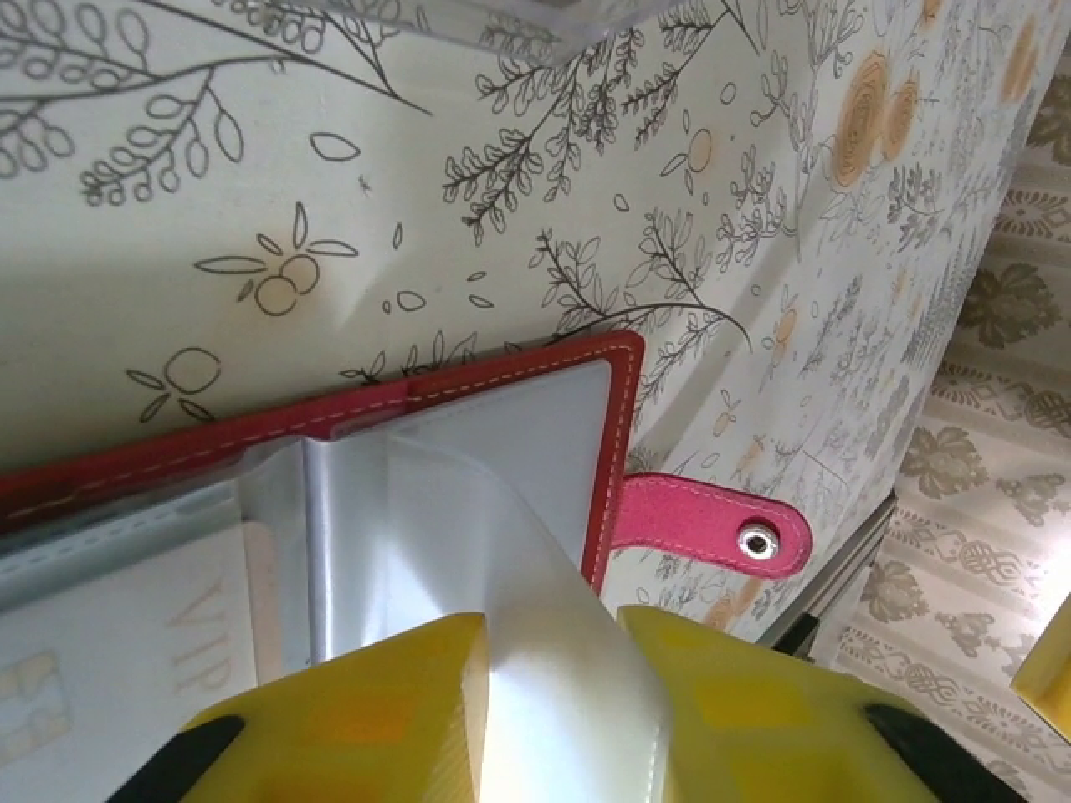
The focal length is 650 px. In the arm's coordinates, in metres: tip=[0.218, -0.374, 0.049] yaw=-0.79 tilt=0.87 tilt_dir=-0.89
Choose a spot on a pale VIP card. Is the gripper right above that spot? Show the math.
Pale VIP card: at (112, 661)
Spot straight below the gripper: (487, 597)
Offset right in the picture ≈ -0.044 m
Offset up in the picture ≈ 0.020 m (as if seen from straight overhead; perspective puts the point's pixel below the landing spot)
Picture right, in the arm's axes = (cos(yaw), sin(yaw)) = (cos(-0.79), sin(-0.79)) = (0.704, -0.710)
Picture up, in the arm's axes = (-sin(yaw), cos(yaw)) = (0.710, 0.704)
Move = offset right × picture right + offset up × picture up = -0.044 × (0.704, -0.710) + 0.020 × (0.710, 0.704) = (-0.017, 0.045) m
New position = tip + move = (0.218, -0.374) + (-0.017, 0.045) = (0.201, -0.329) m
Distance to move = √((-0.017)² + 0.045²) = 0.048 m
Lined up (within 0.02 m)? 0.048 ≥ 0.02, so no
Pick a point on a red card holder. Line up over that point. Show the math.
Red card holder: at (671, 514)
Spot straight below the gripper: (487, 597)
Offset right in the picture ≈ 0.067 m
Offset up in the picture ≈ -0.030 m (as if seen from straight overhead; perspective puts the point's pixel above the landing spot)
Picture right, in the arm's axes = (cos(yaw), sin(yaw)) = (cos(-0.79), sin(-0.79)) = (0.704, -0.710)
Picture up, in the arm's axes = (-sin(yaw), cos(yaw)) = (0.710, 0.704)
Move = offset right × picture right + offset up × picture up = 0.067 × (0.704, -0.710) + (-0.030) × (0.710, 0.704) = (0.026, -0.069) m
New position = tip + move = (0.218, -0.374) + (0.026, -0.069) = (0.244, -0.443) m
Distance to move = √(0.026² + (-0.069)²) = 0.074 m
Lined up already (within 0.02 m)? 0.074 ≥ 0.02, so no
